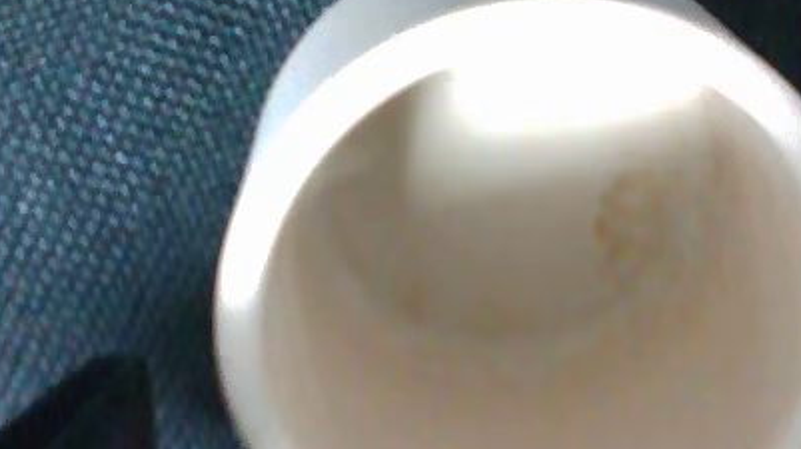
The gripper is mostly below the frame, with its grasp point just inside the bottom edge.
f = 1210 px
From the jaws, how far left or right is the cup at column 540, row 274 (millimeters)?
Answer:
Right by 4 mm.
